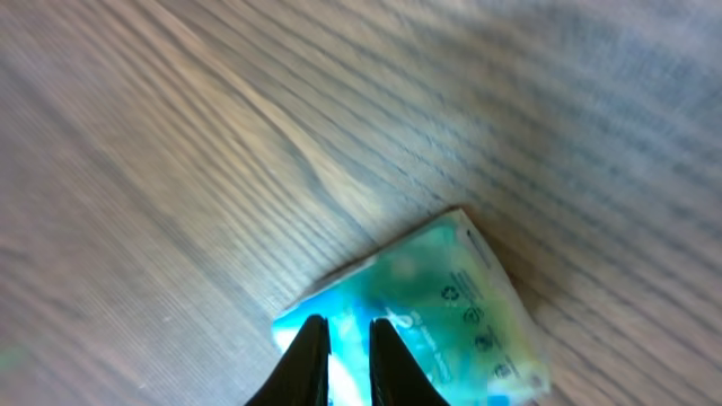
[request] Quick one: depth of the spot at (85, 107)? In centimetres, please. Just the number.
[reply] 16.5
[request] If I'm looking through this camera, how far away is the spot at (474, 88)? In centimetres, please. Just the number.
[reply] 11.0
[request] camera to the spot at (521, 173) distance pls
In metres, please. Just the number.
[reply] 0.111
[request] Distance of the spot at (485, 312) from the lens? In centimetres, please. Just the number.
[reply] 10.8
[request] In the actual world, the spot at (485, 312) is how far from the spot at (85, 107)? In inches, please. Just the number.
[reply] 7.4
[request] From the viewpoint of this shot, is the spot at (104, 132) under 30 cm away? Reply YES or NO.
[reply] YES
